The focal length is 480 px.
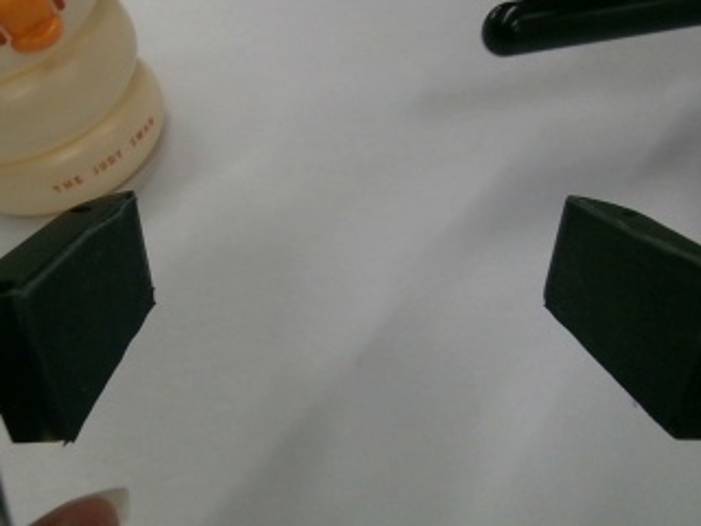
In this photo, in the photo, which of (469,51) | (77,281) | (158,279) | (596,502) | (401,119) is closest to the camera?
(77,281)

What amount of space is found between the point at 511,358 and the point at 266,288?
0.302ft

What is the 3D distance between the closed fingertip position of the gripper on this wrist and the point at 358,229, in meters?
0.089

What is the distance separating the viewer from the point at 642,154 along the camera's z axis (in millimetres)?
209

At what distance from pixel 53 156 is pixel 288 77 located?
4.88 inches

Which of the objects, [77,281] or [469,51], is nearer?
[77,281]

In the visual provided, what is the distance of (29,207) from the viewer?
19.2 centimetres

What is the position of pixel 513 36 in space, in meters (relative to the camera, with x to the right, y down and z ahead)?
(0.051, -0.071, 0.151)

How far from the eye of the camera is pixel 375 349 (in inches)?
6.60

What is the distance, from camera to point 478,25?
26.7 centimetres

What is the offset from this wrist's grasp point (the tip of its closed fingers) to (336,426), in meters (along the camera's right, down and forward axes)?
(-0.003, 0.058, 0.047)

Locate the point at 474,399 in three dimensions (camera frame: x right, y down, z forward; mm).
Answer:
(40, 44, 156)

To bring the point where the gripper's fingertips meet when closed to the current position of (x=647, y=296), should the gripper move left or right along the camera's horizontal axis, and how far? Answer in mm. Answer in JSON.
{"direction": "right", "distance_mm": 48}

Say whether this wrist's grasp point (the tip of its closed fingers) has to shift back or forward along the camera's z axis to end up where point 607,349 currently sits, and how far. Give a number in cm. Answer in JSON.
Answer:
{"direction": "back", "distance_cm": 2.3}

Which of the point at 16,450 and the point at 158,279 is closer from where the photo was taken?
the point at 16,450

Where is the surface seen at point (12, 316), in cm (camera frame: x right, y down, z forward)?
(-4.5, 0.7, 6.1)

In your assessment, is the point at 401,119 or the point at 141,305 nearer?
the point at 141,305

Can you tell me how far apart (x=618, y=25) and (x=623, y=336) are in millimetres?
125

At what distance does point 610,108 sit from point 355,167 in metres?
0.121

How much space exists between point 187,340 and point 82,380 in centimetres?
10.3

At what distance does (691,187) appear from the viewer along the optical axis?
0.199 m

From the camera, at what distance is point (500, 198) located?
0.660 feet

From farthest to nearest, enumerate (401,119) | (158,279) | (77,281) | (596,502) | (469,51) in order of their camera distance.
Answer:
(469,51)
(401,119)
(158,279)
(596,502)
(77,281)

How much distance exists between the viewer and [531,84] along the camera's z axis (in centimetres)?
23.8

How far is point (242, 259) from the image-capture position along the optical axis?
19.1 centimetres

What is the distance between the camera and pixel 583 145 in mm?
214

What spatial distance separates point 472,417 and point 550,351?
0.036 meters
